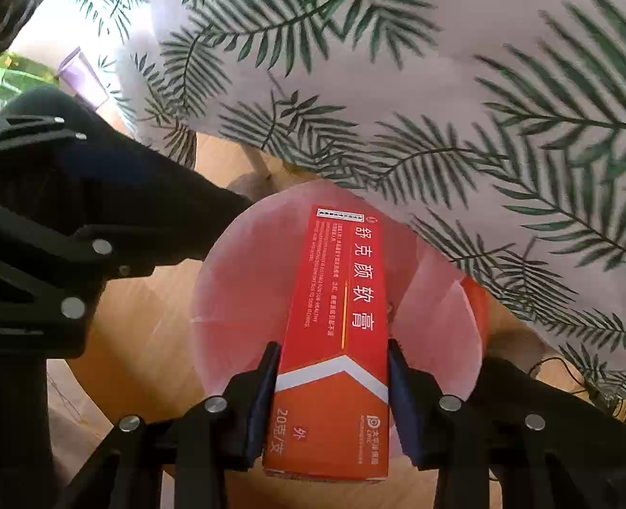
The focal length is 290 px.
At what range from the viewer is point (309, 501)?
428mm

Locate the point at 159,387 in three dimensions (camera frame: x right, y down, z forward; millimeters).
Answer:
(-354, 293, 550)

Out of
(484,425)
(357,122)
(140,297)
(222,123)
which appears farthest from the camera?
(140,297)

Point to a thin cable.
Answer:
(569, 368)

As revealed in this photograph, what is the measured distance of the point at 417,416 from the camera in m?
0.069

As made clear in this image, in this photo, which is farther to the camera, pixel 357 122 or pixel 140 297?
pixel 140 297

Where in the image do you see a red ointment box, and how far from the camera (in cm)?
[341,304], 11.8 cm

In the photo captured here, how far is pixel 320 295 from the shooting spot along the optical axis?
0.120 m

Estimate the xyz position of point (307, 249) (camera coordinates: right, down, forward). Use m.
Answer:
(-0.003, -0.003, 0.139)

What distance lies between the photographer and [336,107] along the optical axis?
171 millimetres

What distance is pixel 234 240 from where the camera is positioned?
30.8 centimetres

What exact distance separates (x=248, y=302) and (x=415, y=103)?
30.2 cm

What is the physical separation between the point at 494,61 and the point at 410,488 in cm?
62.9

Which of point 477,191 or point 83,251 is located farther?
point 477,191

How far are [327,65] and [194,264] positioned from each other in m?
0.575

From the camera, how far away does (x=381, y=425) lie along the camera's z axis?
82 millimetres

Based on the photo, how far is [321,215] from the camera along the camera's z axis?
0.159m

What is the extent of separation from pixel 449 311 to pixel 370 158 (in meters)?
0.185

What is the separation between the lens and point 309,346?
103 mm
